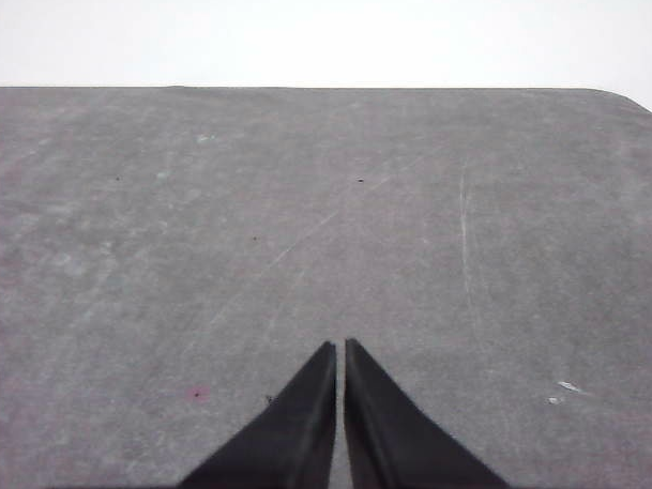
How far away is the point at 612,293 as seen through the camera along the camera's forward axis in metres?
0.314

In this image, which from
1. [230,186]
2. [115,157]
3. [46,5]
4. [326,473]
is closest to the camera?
[326,473]

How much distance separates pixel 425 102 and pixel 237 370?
19.40 inches

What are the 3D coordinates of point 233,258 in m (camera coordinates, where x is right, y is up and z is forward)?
(-0.066, -0.010, 0.350)

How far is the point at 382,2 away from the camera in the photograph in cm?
62.8

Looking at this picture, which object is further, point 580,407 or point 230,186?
point 230,186

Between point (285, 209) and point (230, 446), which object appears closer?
point (230, 446)

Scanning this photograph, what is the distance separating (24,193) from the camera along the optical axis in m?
0.432

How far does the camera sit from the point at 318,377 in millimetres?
102

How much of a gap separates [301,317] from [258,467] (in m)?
0.228

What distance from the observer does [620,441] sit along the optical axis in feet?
0.742

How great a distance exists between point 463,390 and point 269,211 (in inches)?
8.66

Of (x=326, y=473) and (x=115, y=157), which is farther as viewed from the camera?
(x=115, y=157)

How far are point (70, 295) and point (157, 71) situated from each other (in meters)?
0.463

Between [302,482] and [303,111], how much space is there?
57.6cm

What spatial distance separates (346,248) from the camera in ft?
1.179

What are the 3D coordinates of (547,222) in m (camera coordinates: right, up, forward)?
(0.179, 0.018, 0.388)

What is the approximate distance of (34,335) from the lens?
28.8 centimetres

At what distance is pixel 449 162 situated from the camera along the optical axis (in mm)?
484

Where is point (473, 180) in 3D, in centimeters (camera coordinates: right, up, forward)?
(13.8, 6.0, 44.9)

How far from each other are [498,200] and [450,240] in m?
0.081

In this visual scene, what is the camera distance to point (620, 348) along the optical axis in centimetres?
27.5

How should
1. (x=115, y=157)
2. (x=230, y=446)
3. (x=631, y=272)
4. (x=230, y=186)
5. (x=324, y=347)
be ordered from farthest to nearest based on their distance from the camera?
1. (x=115, y=157)
2. (x=230, y=186)
3. (x=631, y=272)
4. (x=324, y=347)
5. (x=230, y=446)
